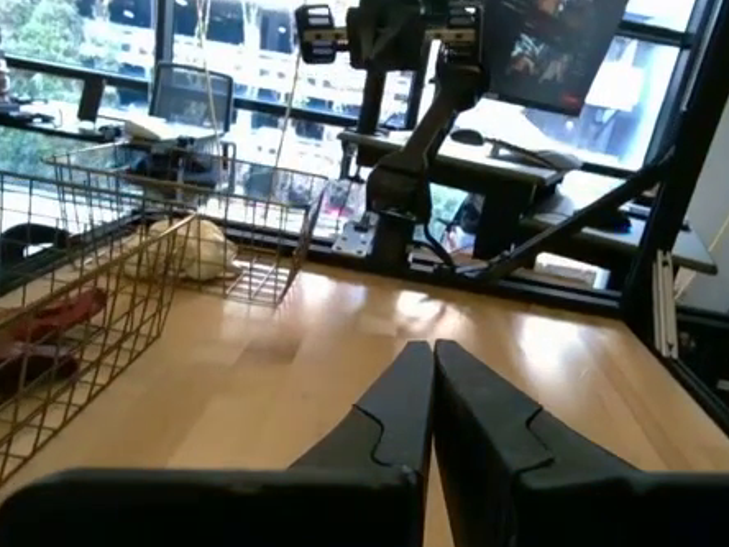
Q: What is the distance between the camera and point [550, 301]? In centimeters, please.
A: About 76.1 centimeters from the camera.
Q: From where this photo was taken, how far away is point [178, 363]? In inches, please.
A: The camera is 18.2 inches from point [178, 363].
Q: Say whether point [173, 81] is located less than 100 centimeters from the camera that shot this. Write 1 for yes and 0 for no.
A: 0
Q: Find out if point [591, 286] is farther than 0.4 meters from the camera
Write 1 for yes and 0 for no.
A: 1
